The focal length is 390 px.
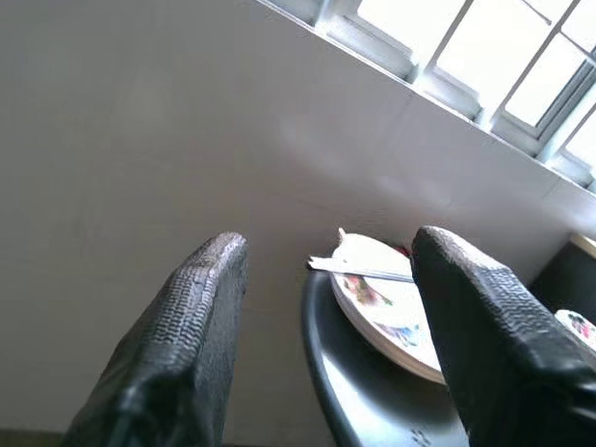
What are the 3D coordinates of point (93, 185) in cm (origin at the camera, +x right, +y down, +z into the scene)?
(-28.0, -5.2, 53.3)

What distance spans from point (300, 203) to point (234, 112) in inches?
6.97

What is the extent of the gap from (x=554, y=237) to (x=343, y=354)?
669 millimetres

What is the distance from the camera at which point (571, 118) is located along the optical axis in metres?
0.775

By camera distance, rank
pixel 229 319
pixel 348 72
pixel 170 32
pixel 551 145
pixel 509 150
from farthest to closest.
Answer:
pixel 551 145 → pixel 509 150 → pixel 348 72 → pixel 170 32 → pixel 229 319

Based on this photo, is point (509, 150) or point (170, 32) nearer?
point (170, 32)

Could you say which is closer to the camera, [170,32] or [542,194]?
[170,32]

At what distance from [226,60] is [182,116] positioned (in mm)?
92

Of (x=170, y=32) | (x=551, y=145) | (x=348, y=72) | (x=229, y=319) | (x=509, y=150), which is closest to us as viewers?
(x=229, y=319)

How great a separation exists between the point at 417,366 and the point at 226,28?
429mm

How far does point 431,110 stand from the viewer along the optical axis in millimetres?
590

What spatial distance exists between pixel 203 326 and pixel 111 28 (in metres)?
0.488

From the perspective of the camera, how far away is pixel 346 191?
2.048 feet

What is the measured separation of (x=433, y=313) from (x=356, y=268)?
1.015 feet

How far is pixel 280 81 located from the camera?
0.512 meters

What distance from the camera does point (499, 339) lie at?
61mm

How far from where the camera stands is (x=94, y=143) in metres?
0.503

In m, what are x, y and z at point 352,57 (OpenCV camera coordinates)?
(0.074, -0.223, 0.520)

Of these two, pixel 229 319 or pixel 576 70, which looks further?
pixel 576 70

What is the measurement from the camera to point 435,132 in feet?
2.004

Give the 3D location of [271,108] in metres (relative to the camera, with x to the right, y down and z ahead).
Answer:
(-0.036, -0.156, 0.527)

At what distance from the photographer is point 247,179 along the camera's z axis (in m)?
0.575

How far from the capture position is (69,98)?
469 mm
